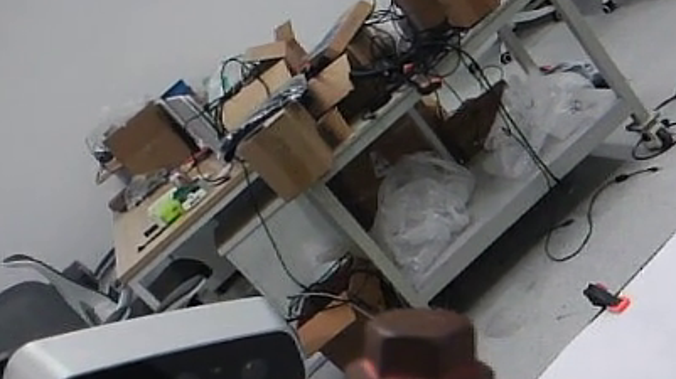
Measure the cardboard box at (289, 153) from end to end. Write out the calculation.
True span ≈ 22.2 cm
Edges: (265, 123), (313, 182)
Span in the image = sqrt((313 - 265)^2 + (182 - 123)^2) = 76 px
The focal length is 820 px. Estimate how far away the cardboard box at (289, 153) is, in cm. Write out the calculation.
Depth = focal length * true span / span in the image = 820 * 22.2 / 76 = 239.5 cm
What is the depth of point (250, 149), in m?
2.392
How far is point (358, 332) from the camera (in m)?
2.498
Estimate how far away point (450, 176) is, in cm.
300.5
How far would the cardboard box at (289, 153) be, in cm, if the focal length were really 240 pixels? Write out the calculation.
Depth = focal length * true span / span in the image = 240 * 22.2 / 76 = 70.1 cm
